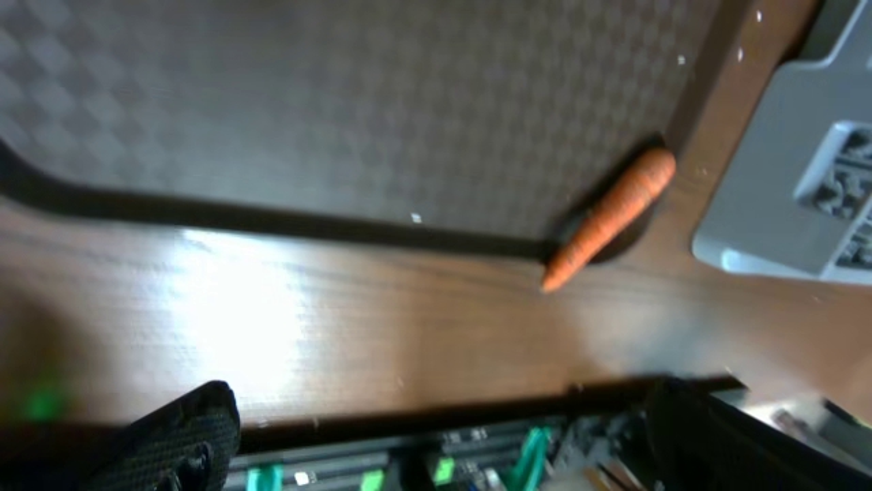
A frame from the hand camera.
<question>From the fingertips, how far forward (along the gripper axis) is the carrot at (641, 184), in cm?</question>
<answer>~22.5 cm</answer>
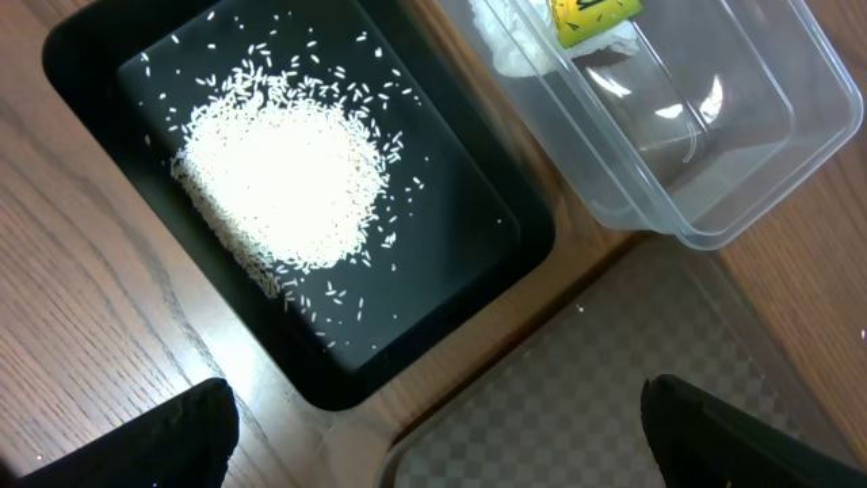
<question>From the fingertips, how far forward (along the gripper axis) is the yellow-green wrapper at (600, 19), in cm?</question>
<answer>~23.9 cm</answer>
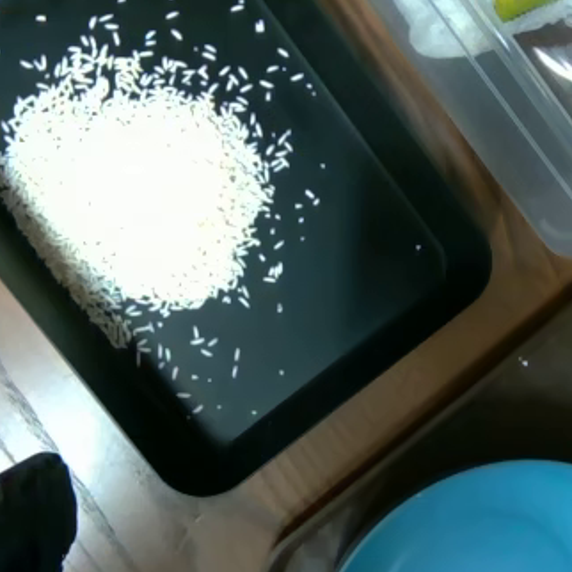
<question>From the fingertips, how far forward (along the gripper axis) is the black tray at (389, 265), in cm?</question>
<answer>~20.9 cm</answer>
